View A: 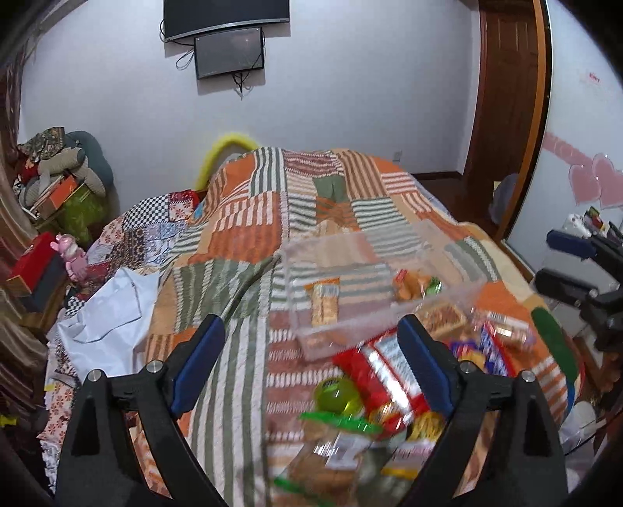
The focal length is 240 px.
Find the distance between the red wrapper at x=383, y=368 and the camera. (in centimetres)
Approximately 21.2 centimetres
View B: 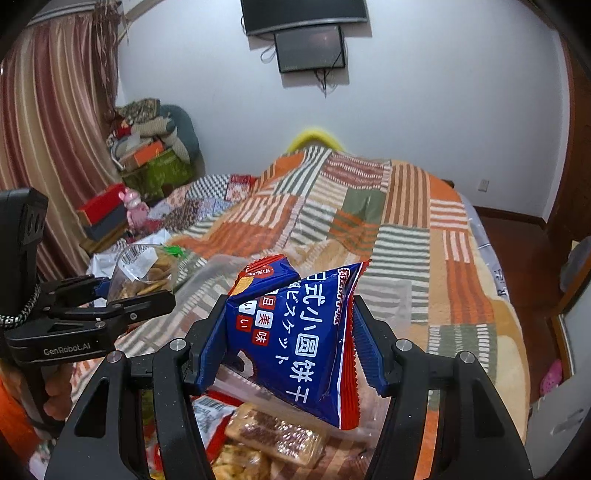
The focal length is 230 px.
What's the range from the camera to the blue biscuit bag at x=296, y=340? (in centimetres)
Approximately 9.4 centimetres
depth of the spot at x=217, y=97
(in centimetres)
Approximately 131.0 centimetres
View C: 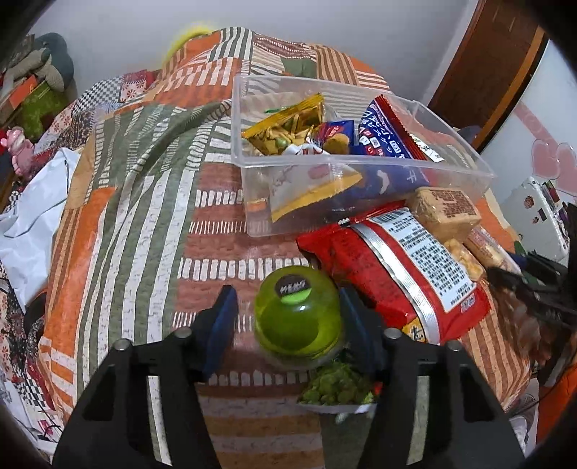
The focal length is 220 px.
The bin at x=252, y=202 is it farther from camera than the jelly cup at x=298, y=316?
Yes
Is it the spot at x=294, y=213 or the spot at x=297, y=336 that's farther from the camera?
The spot at x=294, y=213
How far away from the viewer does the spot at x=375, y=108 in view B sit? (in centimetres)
Approximately 114.0 centimetres
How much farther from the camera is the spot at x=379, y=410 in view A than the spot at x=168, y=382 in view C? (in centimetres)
13.2 centimetres
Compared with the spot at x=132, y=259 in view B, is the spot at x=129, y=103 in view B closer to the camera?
No
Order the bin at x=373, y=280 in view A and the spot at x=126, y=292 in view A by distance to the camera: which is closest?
The bin at x=373, y=280 in view A
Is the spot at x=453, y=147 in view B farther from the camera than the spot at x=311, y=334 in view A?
Yes
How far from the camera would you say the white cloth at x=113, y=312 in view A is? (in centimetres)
Approximately 45.6 centimetres
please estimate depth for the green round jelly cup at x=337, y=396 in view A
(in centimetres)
Approximately 19.9 centimetres
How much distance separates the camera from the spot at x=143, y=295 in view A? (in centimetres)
Approximately 52.3 centimetres
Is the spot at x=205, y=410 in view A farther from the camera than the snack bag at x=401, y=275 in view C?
Yes
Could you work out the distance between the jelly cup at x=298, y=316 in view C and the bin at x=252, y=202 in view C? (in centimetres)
Approximately 7.1 centimetres
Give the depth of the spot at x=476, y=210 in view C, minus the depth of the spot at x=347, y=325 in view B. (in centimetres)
4.7 centimetres
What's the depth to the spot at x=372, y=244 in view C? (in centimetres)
Approximately 11.9 centimetres
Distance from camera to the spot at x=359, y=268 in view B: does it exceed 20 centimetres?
No
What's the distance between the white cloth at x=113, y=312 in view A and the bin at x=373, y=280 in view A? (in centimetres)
Approximately 64.1 centimetres
